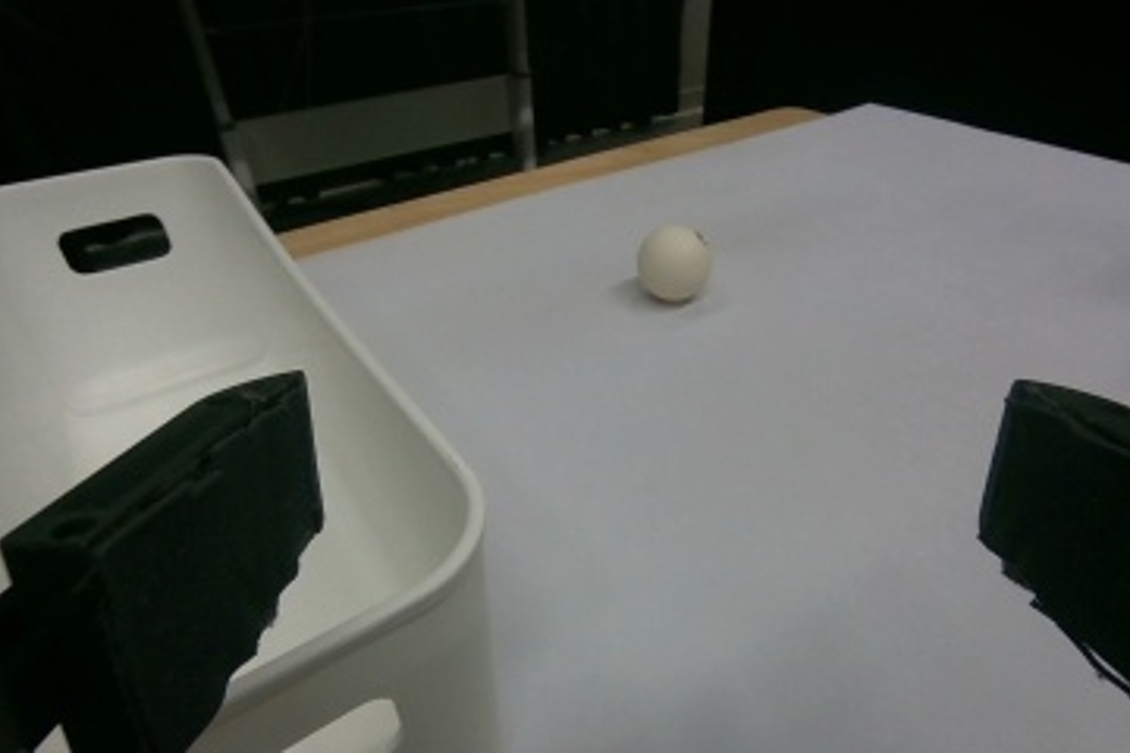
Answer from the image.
Question: What is the direct line distance between the bin located at (425, 456) and the ball located at (673, 265)?
Answer: approx 0.234 m

Question: checking depth order, the bin or the ball nearer the camera?
Answer: the bin

Question: Quick check: the ball wider than 0.07 m?
Answer: No

